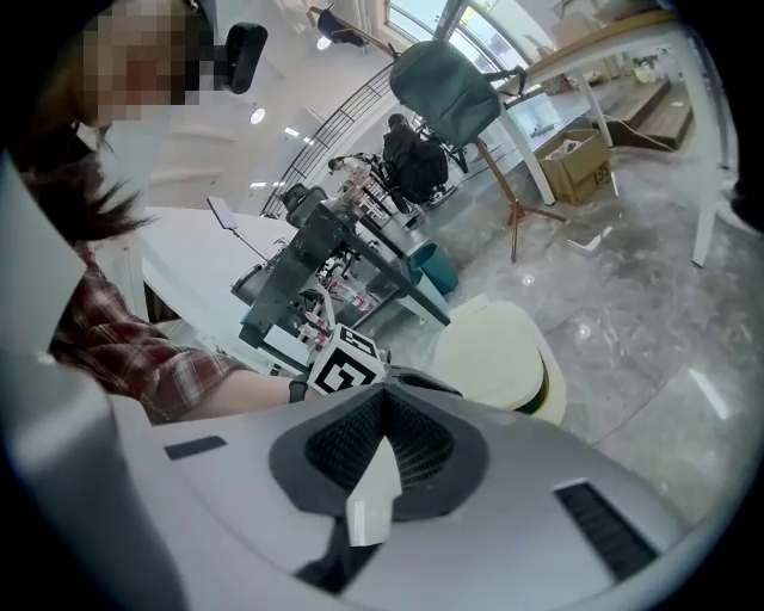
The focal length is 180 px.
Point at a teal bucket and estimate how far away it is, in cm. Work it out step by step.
Position in the image: (449, 277)
Opposite edges: (417, 251), (458, 284)
Size in the image = √((458 − 417)² + (284 − 251)²) = 53 px
Physical size ≈ 34.8 cm
Depth = focal length × physical size / size in the image = 180 × 34.8 / 53 = 118.2 cm
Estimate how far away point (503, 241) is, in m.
1.036
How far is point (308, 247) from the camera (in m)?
0.671
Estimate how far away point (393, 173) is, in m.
1.432
